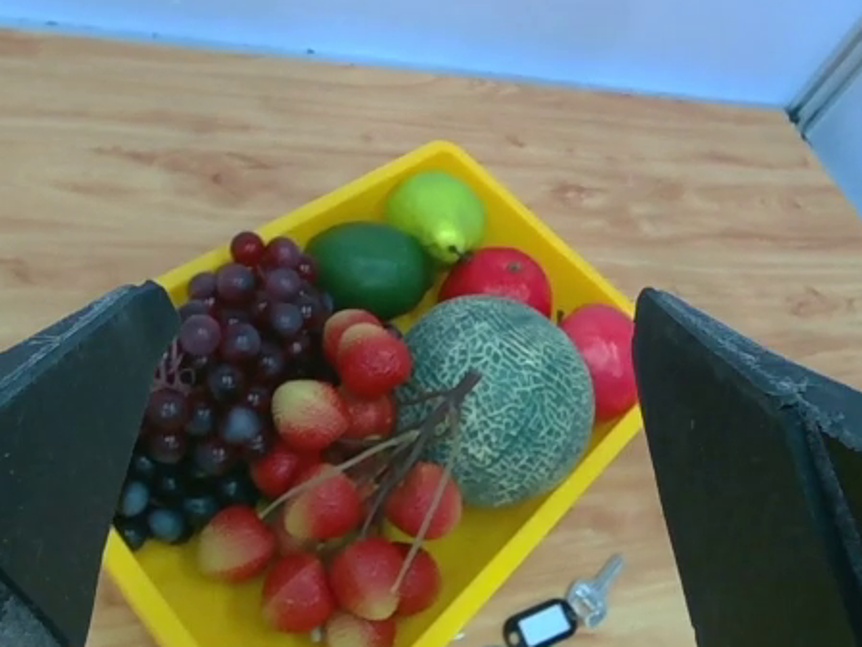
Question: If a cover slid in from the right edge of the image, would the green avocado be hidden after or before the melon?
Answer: After

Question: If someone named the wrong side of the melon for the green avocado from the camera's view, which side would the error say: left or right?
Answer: Right

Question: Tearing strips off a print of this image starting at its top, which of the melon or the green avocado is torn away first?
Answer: The green avocado

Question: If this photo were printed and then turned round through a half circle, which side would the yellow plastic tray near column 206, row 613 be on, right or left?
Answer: Right

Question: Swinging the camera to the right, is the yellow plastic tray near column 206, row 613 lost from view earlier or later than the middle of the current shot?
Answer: Earlier

